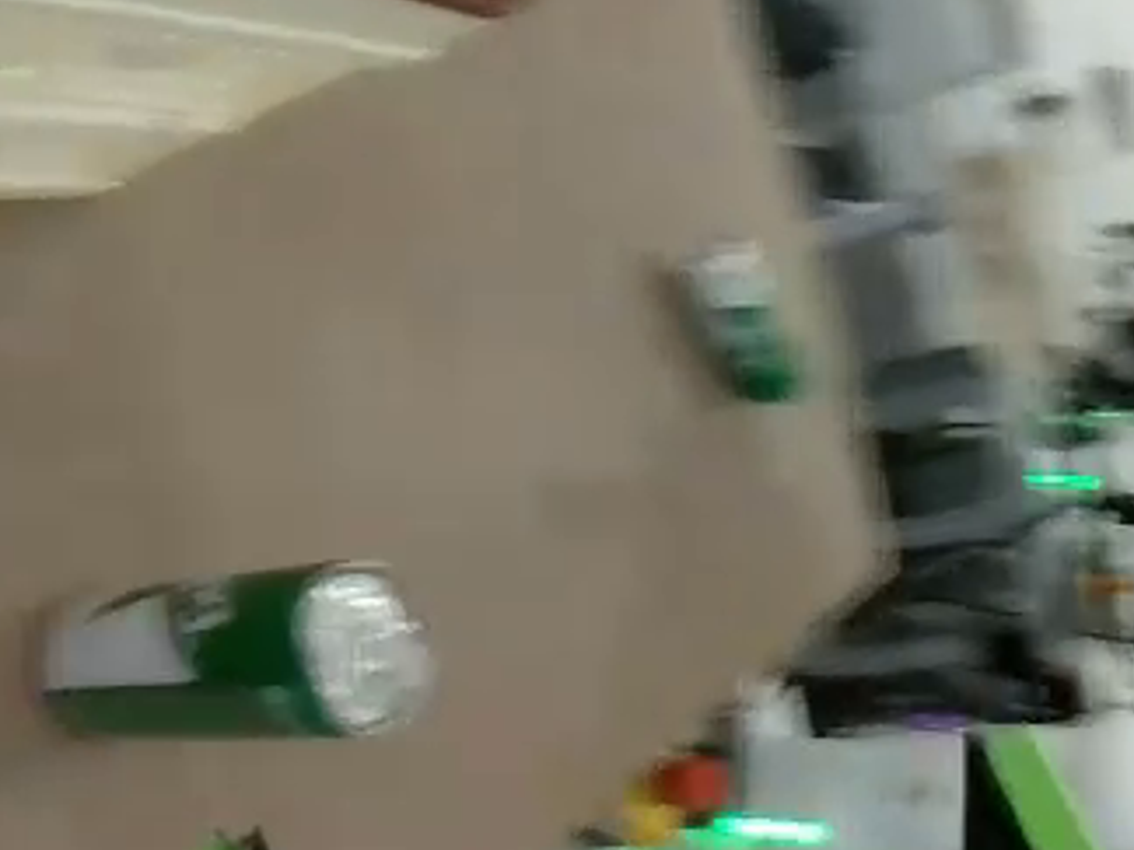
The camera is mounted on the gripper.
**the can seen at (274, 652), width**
4.9 cm

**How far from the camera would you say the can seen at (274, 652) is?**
35.6 cm

